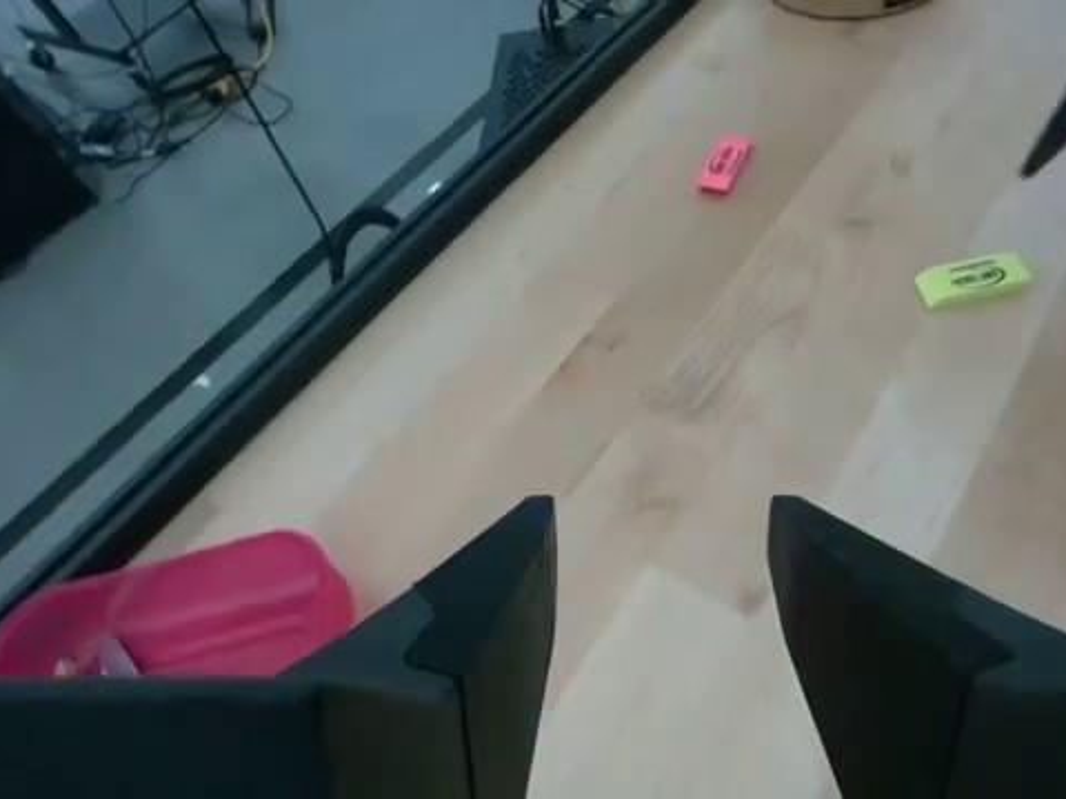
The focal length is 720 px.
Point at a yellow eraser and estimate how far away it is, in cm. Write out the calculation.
Location: (978, 278)
Endpoints: (919, 290), (1026, 269)
Size in the image = √((1026 - 919)² + (290 - 269)²) = 109 px
Real size ≈ 5.1 cm
Depth = focal length · real size / size in the image = 720 · 5.1 / 109 = 33.7 cm
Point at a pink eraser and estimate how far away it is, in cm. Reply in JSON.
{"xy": [731, 154], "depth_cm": 42.0}
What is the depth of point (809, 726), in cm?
25.1
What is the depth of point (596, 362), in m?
0.356
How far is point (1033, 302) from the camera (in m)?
0.336
